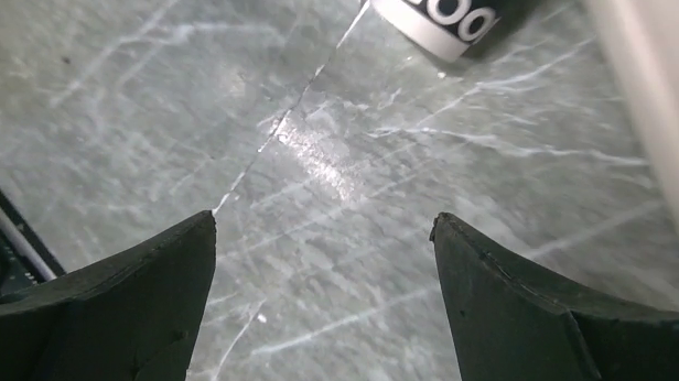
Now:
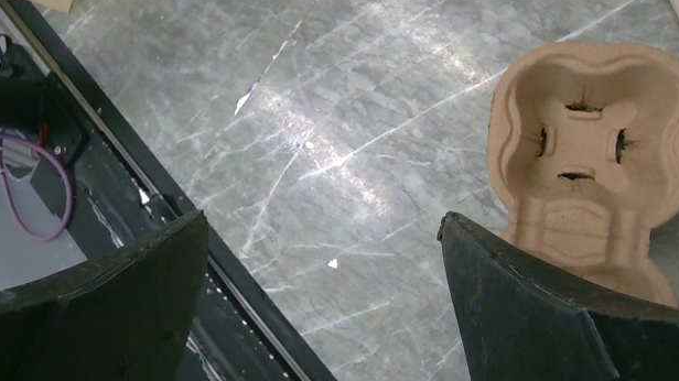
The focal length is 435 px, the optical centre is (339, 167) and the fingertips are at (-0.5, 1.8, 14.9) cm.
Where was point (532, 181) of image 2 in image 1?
out of view
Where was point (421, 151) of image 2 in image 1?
[387, 346]
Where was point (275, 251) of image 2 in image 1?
out of view
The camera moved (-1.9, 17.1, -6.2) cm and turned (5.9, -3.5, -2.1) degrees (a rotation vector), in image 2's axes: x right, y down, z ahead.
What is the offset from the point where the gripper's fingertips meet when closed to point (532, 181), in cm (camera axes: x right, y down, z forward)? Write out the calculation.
In image 1: out of view, so can't triangulate
Depth ≈ 27.9 cm
Right of the camera = (x - centre x) · depth / focal length = (532 - 339) · 27.9 / 435 = 12.4 cm
Down from the camera = (y - centre y) · depth / focal length = (181 - 167) · 27.9 / 435 = 0.9 cm
Offset = (right, down, depth) - fingertips = (12.4, 0.9, 27.9) - (-0.5, 1.8, 14.9) = (12.9, -0.9, 13.0) cm
If I closed now, would that point be between the fingertips? no
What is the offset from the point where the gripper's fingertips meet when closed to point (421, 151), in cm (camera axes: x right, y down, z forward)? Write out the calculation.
In image 1: (387, 346)
Lens distortion: small
Without the rotation = (387, 346) rotated by (-5.9, 3.5, 2.1) degrees = (409, 405)
Parallax in y = 405 - 151 = 254 px
Pixels from centre = 405 - 167 = 238 px
Depth = (focal length · move down - pixels from centre · move ahead) / parallax = (435 · 17.1 - 238 · (-6.2)) / 254 = (7438.5 - (-1475.6)) / 254 = 8914.1 / 254 = 35.1 cm
Right of the camera = (x - centre x) · depth / focal length = (421 - 339) · 35.1 / 435 = 6.6 cm
Down from the camera = (y - centre y) · depth / focal length = (151 - 167) · 35.1 / 435 = -1.3 cm
Offset = (right, down, depth) - fingertips = (6.6, -1.3, 35.1) - (-0.5, 1.8, 14.9) = (7.1, -3.1, 20.2) cm
If I closed now, would that point be between the fingertips? no
